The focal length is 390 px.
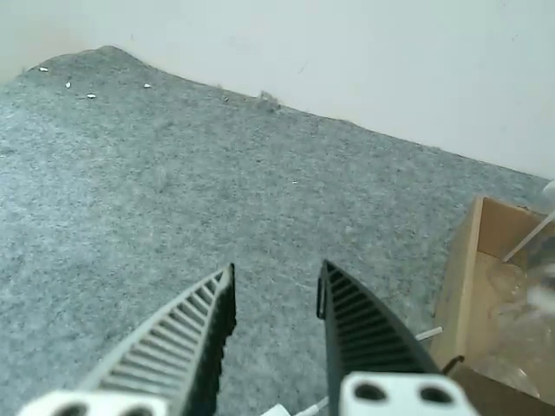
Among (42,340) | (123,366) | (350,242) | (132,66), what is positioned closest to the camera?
(123,366)

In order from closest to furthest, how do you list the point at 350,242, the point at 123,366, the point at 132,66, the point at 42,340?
the point at 123,366
the point at 42,340
the point at 350,242
the point at 132,66

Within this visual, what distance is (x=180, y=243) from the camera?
0.28m

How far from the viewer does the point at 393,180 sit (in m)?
0.34

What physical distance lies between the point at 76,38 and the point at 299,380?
1.900ft

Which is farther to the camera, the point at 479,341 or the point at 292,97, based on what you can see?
the point at 292,97

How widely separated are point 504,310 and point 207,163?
250mm

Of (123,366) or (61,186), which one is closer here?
(123,366)

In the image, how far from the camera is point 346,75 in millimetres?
467

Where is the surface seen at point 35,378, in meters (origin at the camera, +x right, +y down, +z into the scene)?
(-0.128, 0.089, 0.208)

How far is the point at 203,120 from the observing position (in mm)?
384

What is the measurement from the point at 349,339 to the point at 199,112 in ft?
1.11

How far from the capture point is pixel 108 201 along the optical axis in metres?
0.30

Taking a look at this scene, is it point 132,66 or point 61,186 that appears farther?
point 132,66

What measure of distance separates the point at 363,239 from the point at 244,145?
0.14m

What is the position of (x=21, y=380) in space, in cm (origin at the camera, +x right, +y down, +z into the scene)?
(-13.5, 9.0, 20.7)

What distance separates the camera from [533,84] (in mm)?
393

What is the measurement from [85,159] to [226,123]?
5.16 inches

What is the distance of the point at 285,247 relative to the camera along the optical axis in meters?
0.28

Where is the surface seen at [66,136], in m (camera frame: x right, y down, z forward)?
(-0.186, -0.066, 0.350)

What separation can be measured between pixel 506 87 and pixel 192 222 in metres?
0.35

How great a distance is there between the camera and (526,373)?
0.23 meters

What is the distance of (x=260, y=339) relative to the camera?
9.20 inches
